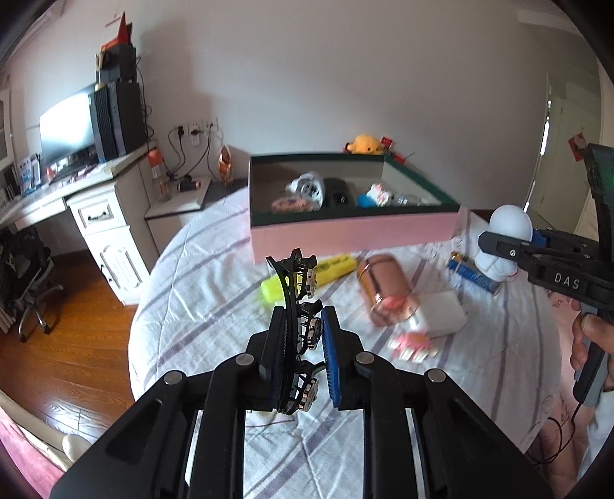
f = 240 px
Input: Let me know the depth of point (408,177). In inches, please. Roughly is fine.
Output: Roughly 15 inches from the viewpoint.
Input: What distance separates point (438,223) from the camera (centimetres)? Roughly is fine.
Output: About 28 centimetres from the camera.
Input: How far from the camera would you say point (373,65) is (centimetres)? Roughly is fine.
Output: About 104 centimetres from the camera.
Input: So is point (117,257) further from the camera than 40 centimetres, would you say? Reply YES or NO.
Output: YES
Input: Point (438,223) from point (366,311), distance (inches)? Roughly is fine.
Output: Close to 7 inches.
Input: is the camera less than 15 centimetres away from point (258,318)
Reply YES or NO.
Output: NO
